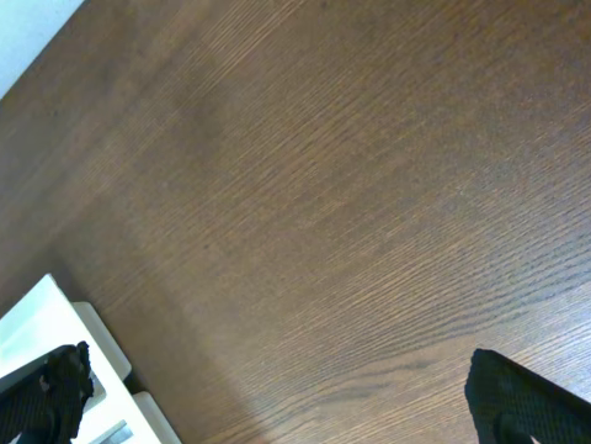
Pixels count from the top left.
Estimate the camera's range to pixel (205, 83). 326 millimetres
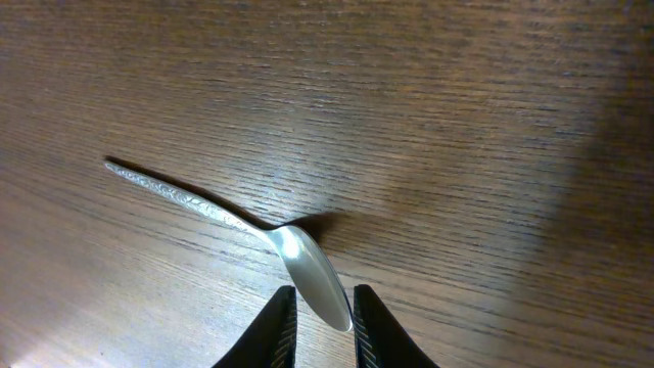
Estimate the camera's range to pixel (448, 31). 74 millimetres
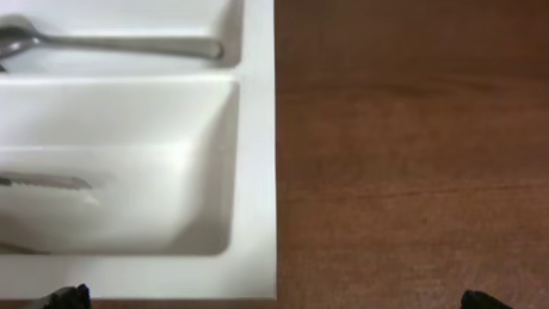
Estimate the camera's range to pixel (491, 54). 283 millimetres
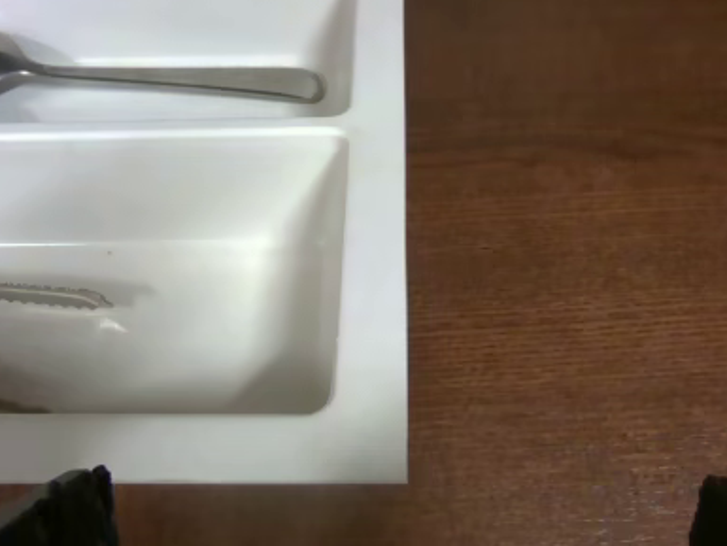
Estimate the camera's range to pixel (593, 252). 226 millimetres
